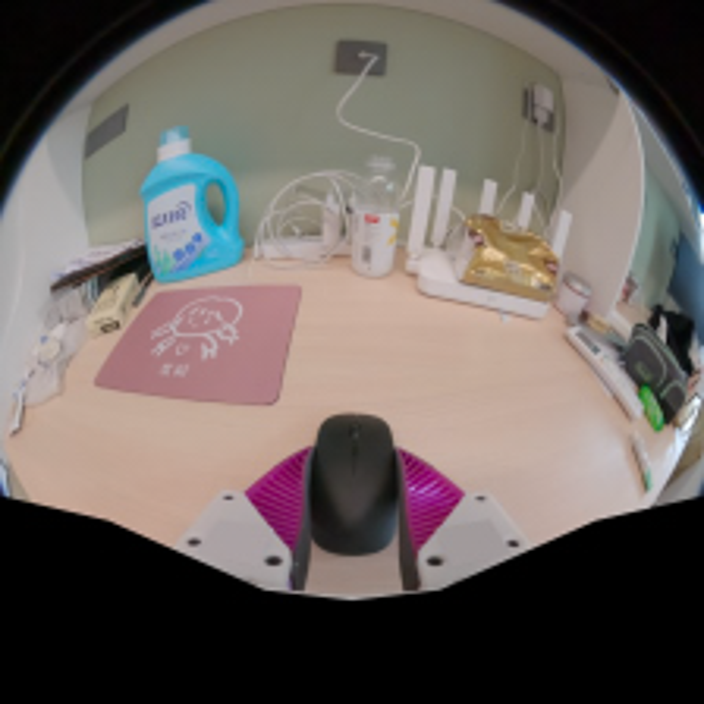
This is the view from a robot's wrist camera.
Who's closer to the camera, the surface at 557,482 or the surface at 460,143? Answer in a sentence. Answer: It's the surface at 557,482.
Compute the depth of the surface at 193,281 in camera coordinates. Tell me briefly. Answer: 39.9 centimetres or so.
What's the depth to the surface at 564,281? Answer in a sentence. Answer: That's 37.7 centimetres.
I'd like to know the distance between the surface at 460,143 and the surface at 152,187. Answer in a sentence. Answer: I'd say 54.0 centimetres.
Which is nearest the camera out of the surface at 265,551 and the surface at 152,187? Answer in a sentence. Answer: It's the surface at 265,551.
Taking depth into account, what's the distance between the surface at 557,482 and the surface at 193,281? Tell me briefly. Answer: Best guess: 56.3 centimetres.
